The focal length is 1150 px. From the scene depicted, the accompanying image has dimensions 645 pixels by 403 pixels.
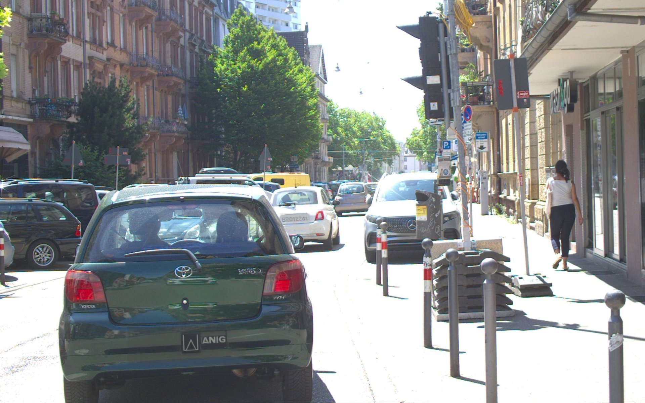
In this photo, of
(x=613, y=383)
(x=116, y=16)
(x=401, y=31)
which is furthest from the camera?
(x=116, y=16)

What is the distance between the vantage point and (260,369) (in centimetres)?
705

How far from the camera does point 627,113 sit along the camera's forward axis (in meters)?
13.7

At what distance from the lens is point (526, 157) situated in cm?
2828

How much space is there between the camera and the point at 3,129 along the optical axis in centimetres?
4638

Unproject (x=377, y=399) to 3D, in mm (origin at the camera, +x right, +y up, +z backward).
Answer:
(399, -1408, -8079)

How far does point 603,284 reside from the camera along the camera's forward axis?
1496 cm

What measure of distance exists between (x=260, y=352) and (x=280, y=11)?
142 feet

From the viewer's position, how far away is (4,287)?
64.3 ft

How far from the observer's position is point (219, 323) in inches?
275

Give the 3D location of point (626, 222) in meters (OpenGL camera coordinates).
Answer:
(4.63, -0.38, -17.42)

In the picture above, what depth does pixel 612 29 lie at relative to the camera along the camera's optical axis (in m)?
11.4

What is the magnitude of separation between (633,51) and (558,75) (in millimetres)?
3233

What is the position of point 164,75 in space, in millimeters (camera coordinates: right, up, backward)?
(-10230, 7928, -75344)

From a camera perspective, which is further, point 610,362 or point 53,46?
point 53,46

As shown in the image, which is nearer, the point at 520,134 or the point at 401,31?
the point at 401,31

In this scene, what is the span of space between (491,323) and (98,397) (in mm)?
5169

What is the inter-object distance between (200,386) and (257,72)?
7299 centimetres

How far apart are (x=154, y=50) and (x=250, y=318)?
234ft

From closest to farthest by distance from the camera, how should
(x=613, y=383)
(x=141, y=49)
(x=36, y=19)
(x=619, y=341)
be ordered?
(x=613, y=383) → (x=619, y=341) → (x=36, y=19) → (x=141, y=49)

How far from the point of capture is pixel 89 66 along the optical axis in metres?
61.8

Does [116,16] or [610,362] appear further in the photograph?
[116,16]

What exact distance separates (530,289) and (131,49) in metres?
58.7
